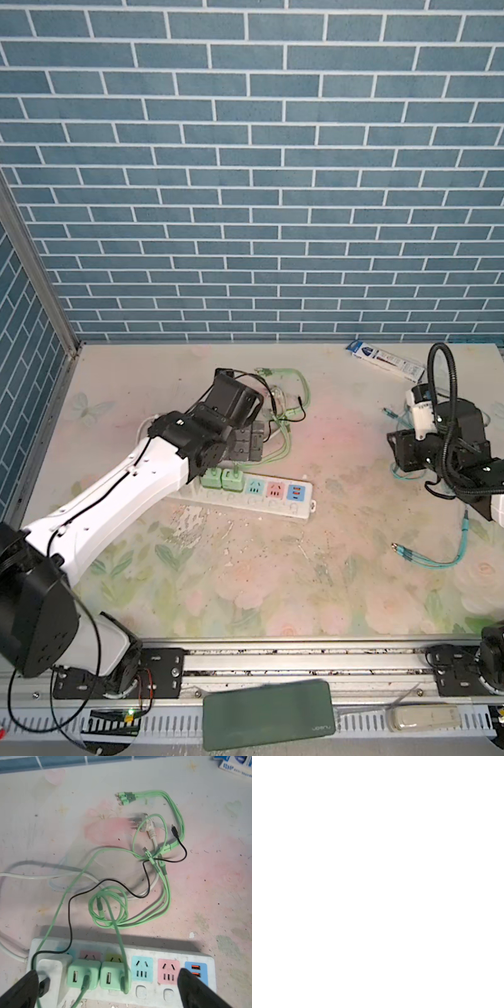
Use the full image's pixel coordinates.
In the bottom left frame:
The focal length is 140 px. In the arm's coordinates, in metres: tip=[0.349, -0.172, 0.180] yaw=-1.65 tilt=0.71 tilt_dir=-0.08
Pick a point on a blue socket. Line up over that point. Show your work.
Blue socket: at (142, 968)
Going straight down, the gripper lands at: (105, 949)
Error right in the picture: about 0.059 m
Error up in the picture: about -0.027 m
Picture right, in the arm's axes = (cos(yaw), sin(yaw)) = (cos(-1.65), sin(-1.65)) = (-0.079, -0.997)
Picture up, in the arm's axes = (-sin(yaw), cos(yaw)) = (0.997, -0.079)
Move = error right * picture right + error up * picture up = 0.059 * (-0.079, -0.997) + (-0.027) * (0.997, -0.079) = (-0.032, -0.057) m
Goal = tip + move = (0.349, -0.172) + (-0.032, -0.057) = (0.317, -0.229) m
Distance to move = sqrt((-0.032)^2 + (-0.057)^2) = 0.065 m
Lined up already (within 0.02 m)? 0.065 >= 0.02, so no
